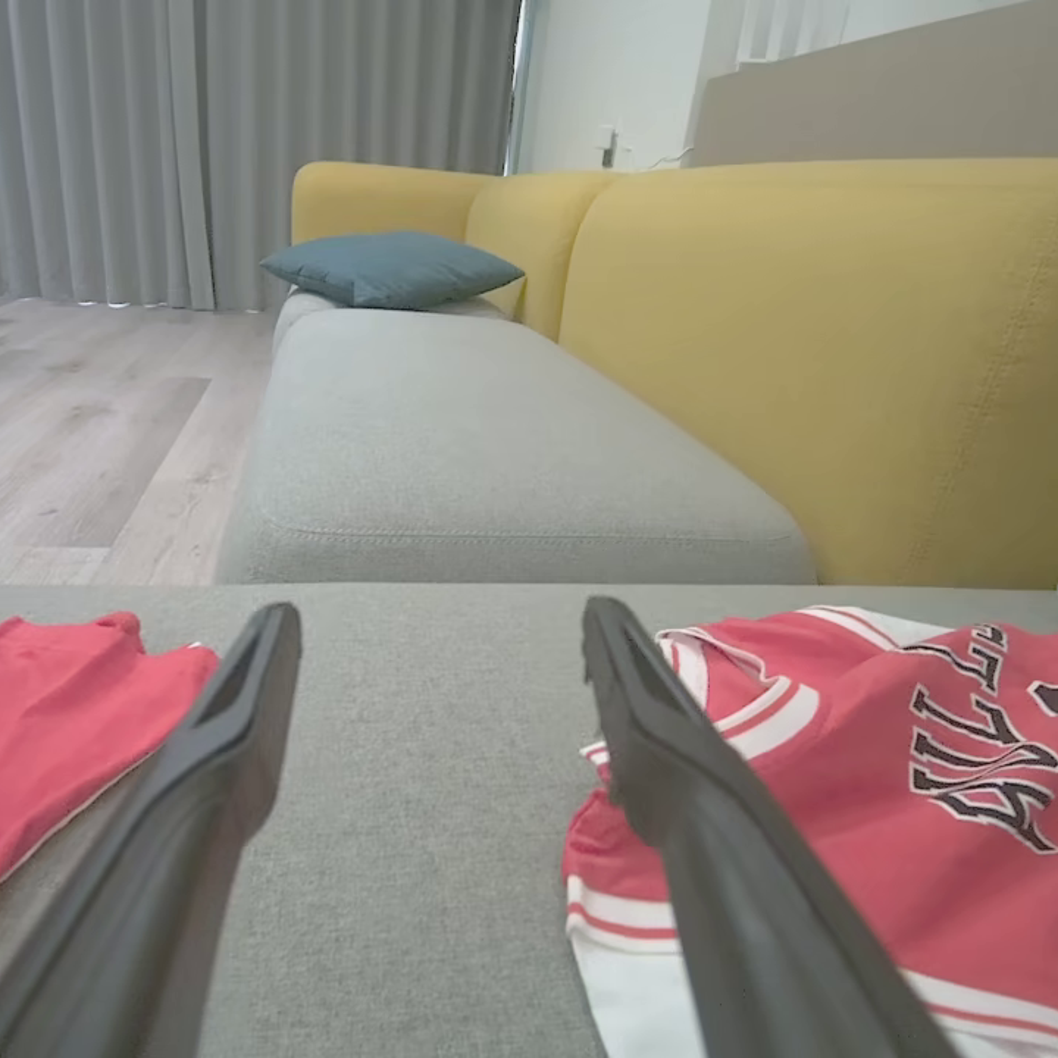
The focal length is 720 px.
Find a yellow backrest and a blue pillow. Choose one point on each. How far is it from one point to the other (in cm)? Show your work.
Yellow backrest: pixel (955, 340), depth ~ 58.7 cm
Blue pillow: pixel (394, 269), depth ~ 161.2 cm
Offset across the image ~ 71.0 cm
Depth offset = 161.2 - 58.7 = 102.5 cm
Total distance = sqrt(offset across the image**2 + depth offset**2) = sqrt(71.0**2 + 102.5**2) = 124.7 cm
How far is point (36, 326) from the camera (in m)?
2.847
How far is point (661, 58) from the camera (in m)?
1.788
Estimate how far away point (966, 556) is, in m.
0.630
